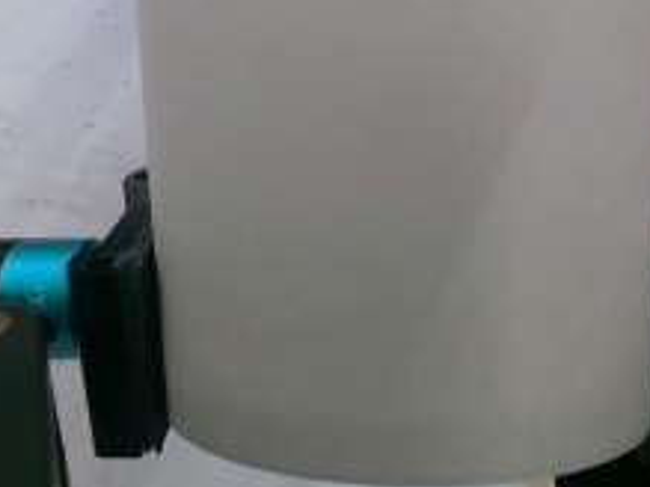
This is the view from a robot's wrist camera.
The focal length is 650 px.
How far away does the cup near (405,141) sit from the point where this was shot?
approx. 6.5 centimeters

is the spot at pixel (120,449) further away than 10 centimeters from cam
no

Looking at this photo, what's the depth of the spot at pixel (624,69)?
approx. 6.8 centimeters

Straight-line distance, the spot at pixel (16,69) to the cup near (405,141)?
approx. 29.3 centimeters

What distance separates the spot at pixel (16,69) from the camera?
approx. 30.2 centimeters

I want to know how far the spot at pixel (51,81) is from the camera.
approx. 30.1 centimeters

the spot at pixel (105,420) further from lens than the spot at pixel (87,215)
no

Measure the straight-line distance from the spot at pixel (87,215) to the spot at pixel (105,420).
approx. 19.6 centimeters

